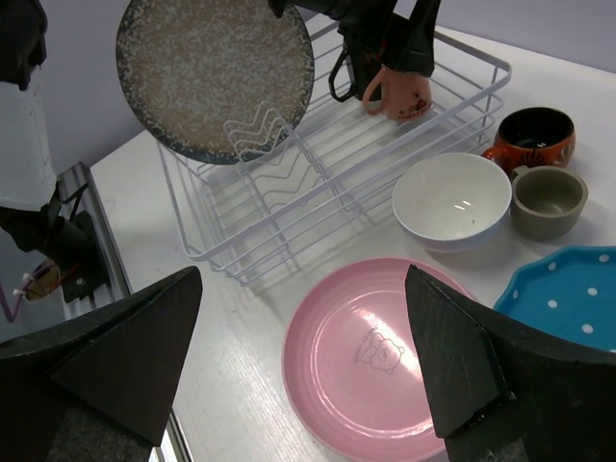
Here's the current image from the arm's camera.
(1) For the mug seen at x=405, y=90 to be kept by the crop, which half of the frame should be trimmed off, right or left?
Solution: Left
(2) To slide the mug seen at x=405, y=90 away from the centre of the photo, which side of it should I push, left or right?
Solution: Left
